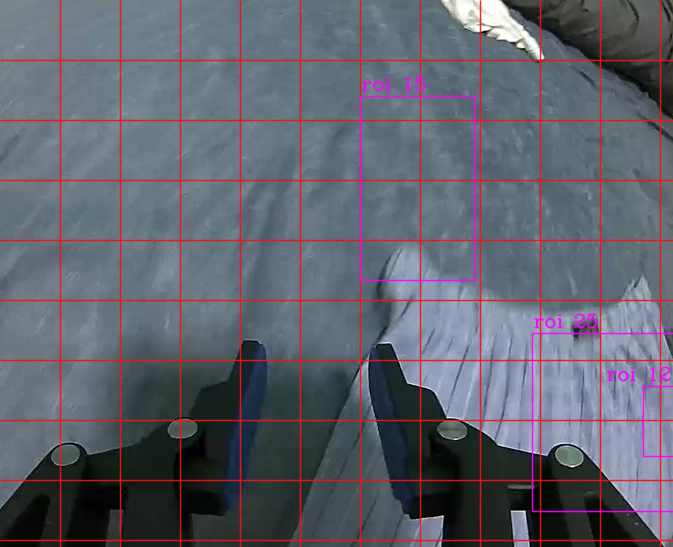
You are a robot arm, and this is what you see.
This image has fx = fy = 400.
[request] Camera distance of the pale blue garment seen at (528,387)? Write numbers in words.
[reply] twenty centimetres
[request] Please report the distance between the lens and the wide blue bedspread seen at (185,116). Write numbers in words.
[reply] nineteen centimetres
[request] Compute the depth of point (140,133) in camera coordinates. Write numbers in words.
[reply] eighteen centimetres
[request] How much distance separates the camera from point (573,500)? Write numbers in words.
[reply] five centimetres
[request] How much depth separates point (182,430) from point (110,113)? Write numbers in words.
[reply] ten centimetres
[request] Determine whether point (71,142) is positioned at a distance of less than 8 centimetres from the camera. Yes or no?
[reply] no
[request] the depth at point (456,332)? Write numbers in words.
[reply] twenty centimetres
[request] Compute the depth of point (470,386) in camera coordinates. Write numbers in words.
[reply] nineteen centimetres
